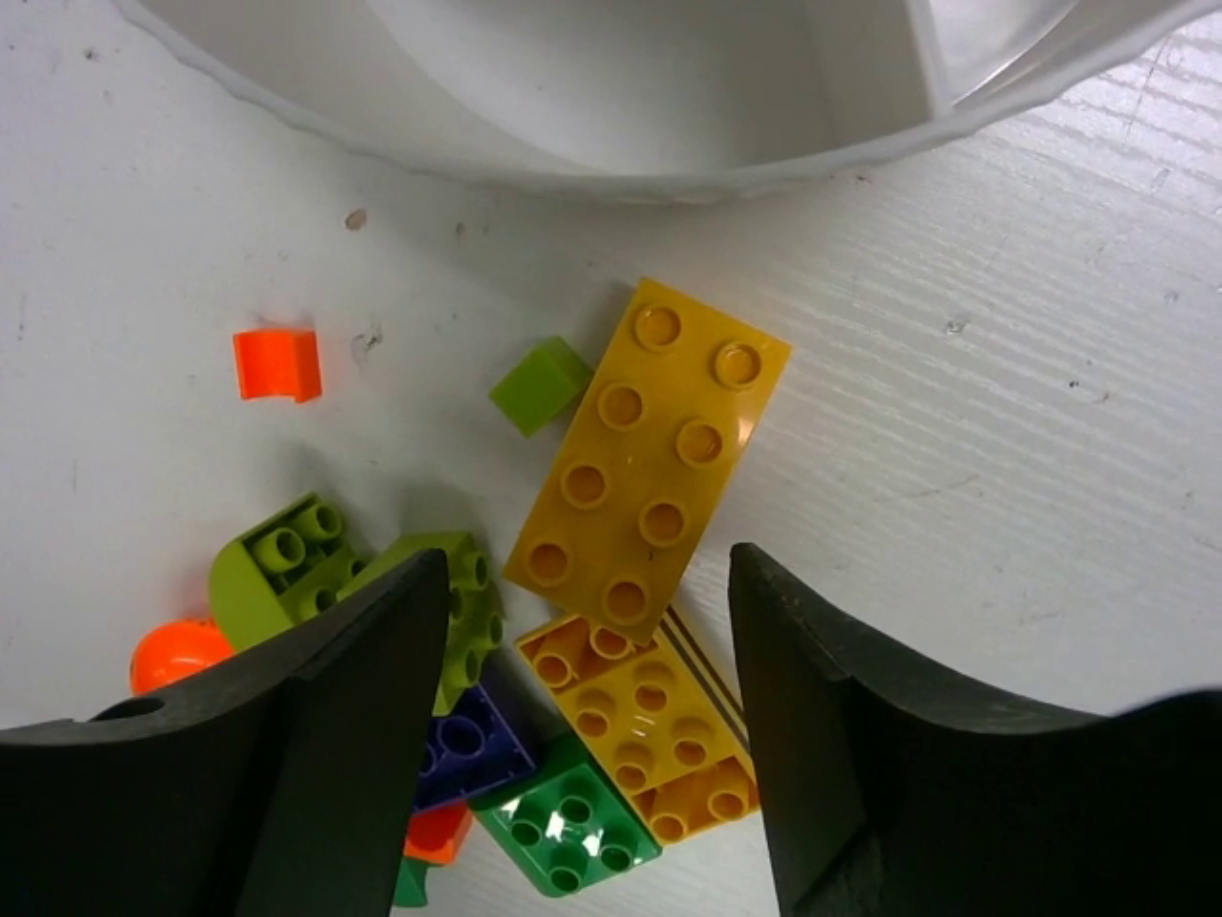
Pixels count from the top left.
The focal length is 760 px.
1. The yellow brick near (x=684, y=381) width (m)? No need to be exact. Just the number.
0.03
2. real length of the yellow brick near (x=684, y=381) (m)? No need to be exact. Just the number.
0.06
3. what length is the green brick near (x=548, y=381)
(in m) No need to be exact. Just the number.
0.02
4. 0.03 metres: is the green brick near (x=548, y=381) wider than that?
no
